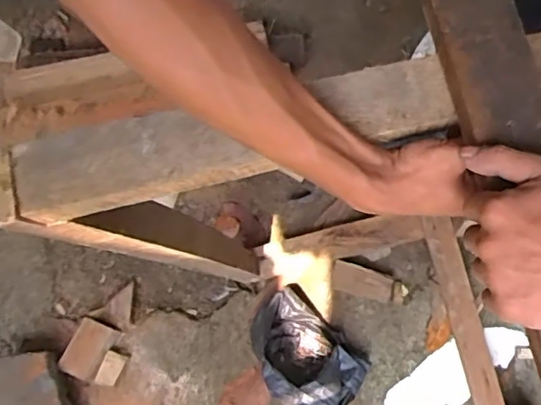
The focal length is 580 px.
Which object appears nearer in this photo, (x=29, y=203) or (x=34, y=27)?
(x=29, y=203)

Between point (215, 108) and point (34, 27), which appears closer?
point (215, 108)

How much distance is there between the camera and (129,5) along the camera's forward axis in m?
0.321

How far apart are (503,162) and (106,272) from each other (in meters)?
0.961

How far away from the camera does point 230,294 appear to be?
3.723 ft

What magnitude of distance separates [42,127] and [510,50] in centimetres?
105.5

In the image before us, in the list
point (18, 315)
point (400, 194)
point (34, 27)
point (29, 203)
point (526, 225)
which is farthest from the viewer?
point (34, 27)

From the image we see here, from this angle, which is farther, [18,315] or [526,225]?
[18,315]

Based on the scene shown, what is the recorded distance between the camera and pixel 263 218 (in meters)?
1.170

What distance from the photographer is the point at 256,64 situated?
369 mm

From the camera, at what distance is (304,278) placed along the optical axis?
1.110 m

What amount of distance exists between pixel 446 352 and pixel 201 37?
854 millimetres

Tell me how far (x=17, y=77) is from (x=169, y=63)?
3.170ft

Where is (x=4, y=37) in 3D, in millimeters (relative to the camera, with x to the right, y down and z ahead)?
(-528, -345, 1346)

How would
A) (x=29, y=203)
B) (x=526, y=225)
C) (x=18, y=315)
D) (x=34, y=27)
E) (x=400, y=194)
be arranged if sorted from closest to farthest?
(x=526, y=225) → (x=400, y=194) → (x=29, y=203) → (x=18, y=315) → (x=34, y=27)

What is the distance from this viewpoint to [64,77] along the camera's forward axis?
117.7 cm

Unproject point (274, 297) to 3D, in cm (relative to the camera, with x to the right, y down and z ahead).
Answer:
(1.7, 16.6, 104.1)

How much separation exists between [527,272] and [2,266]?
1.078m

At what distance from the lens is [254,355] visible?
42.56 inches

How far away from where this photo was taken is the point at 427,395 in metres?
1.020

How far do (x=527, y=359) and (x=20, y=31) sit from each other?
1225mm

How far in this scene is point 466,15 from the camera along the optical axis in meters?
0.407

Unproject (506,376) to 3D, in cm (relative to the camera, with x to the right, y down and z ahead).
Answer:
(43.2, 31.9, 99.8)
